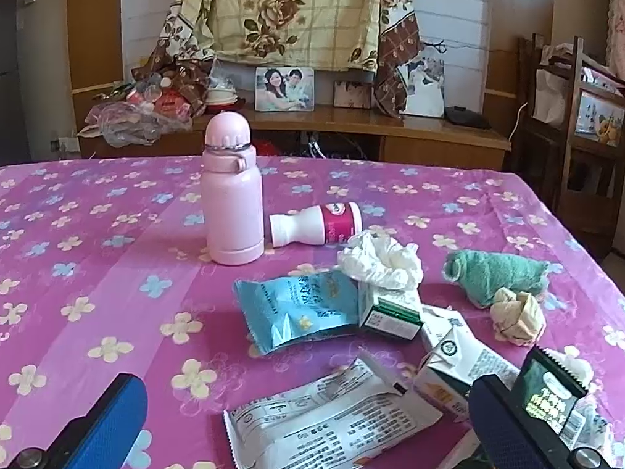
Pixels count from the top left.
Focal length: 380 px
Hey, can you tell me if the small white bottle at [316, 224] is narrower than 3 cm? Answer in JSON.
Answer:
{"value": false}
Which way, closer to the camera or farther from it, must the small white bottle at [316, 224] be carried to arrive at the silver wrapper? Answer in JSON.
Answer:
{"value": "closer"}
Look at the pink bottle at [232, 197]. Is the silver wrapper closer to the camera than that, or farther? Answer in JSON.
Answer:
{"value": "closer"}
If the silver wrapper at [325, 429] had to go to where the blue packet at [297, 305] is, what would the move be in the camera's left/right, up/down and forward/back directions? In cm, please. Positive means right and up and forward. Answer in JSON.
Answer:
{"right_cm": -1.9, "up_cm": 7.2, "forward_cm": 8.4}
Tell me whether the small white bottle at [316, 224] needs to go down or up in the image to reach the blue packet. Answer in JSON.
Answer:
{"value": "down"}
Please state whether the silver wrapper is down or up from the pink bottle at [232, 197] in the image frame. Answer in JSON.
Answer:
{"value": "down"}
